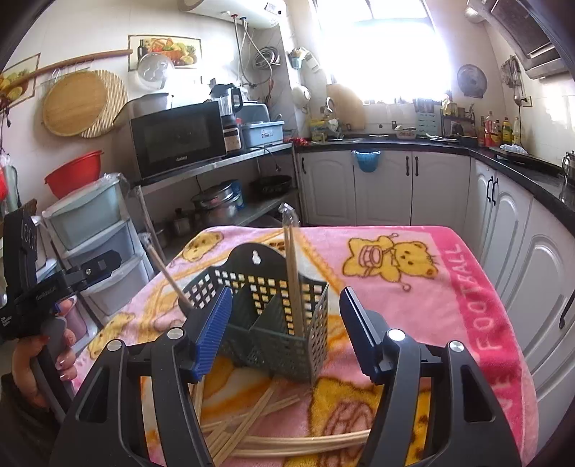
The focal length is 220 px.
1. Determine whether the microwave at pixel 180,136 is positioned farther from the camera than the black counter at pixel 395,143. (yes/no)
No.
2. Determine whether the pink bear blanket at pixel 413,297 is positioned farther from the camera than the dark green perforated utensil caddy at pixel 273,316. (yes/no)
Yes.
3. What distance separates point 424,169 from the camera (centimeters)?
114 cm.
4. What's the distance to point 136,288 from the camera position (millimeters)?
748 mm.
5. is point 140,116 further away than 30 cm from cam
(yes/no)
Yes.
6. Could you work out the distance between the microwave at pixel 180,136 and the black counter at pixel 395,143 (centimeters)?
120 cm.
